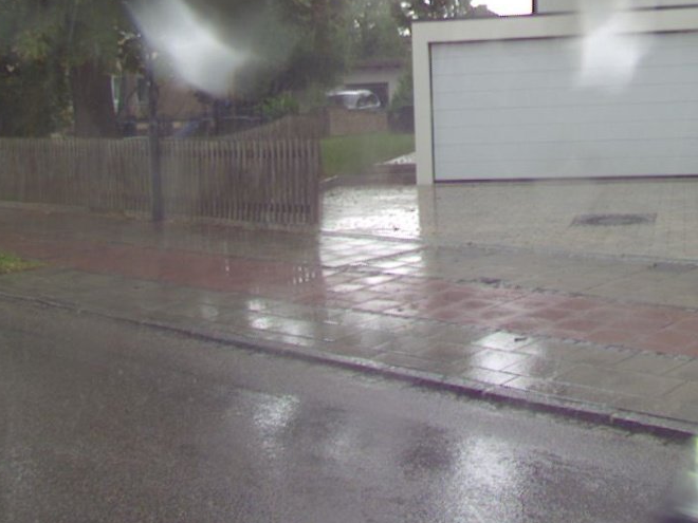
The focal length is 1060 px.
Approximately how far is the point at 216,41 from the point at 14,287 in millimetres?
8656

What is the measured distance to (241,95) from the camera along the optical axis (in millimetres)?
36660

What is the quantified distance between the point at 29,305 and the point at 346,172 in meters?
9.52

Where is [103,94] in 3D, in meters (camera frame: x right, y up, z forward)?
(-4.35, 2.93, 19.13)

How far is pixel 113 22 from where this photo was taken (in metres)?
17.8

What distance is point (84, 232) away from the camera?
14000mm

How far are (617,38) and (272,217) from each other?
6.52 meters

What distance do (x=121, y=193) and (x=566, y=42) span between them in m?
7.04

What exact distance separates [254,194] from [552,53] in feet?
19.3

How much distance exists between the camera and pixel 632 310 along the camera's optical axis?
1628 cm

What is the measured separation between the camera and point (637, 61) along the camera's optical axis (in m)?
15.8

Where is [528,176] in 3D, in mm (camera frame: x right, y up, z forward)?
(2871, 1301, 16573)

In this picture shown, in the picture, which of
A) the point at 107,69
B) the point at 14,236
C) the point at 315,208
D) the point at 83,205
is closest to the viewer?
the point at 315,208

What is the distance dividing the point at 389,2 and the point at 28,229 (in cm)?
882

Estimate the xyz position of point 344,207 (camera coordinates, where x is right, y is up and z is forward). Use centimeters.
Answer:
(-5, 76, 1501)

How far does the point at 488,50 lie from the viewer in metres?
16.5

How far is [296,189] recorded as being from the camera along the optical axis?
12.4m

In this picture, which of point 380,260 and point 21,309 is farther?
point 380,260

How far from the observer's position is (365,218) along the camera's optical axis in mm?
13802

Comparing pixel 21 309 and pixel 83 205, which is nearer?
pixel 21 309

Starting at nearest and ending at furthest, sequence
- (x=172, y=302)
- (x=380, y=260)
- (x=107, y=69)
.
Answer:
(x=172, y=302) → (x=380, y=260) → (x=107, y=69)

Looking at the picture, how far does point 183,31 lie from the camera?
715 inches

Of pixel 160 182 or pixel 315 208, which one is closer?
pixel 315 208
